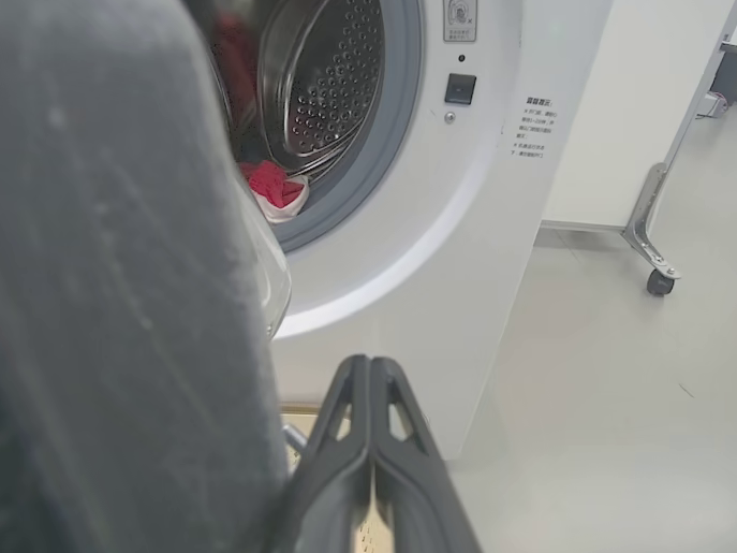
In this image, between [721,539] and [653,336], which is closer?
[721,539]

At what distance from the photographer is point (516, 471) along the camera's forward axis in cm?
66.5

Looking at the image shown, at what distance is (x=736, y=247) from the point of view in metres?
1.35

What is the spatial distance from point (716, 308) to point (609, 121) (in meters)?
0.45

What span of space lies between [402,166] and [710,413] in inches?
28.12

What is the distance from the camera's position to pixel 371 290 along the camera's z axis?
468mm

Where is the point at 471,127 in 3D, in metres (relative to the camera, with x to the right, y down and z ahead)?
(0.079, -0.113, 0.411)

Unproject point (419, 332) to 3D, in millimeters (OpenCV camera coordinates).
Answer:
(49, 53, 497)

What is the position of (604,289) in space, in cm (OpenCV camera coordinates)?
(48.9, 2.8, 109.1)

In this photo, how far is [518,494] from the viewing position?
63.6 centimetres

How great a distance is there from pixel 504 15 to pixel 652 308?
2.874 ft

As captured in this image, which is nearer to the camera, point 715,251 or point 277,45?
point 277,45

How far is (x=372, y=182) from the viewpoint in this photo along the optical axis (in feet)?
1.39

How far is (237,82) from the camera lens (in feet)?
2.18

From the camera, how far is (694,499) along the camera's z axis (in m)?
0.67

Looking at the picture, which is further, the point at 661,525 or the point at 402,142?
the point at 661,525

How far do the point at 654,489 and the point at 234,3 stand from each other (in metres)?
0.80

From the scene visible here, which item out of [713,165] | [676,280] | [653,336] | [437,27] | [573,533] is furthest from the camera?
[713,165]

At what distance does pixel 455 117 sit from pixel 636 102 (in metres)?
0.79

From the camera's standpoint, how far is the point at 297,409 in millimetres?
519

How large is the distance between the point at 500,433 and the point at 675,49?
0.77 metres

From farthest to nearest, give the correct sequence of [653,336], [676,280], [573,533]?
[676,280], [653,336], [573,533]

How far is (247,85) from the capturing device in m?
0.67
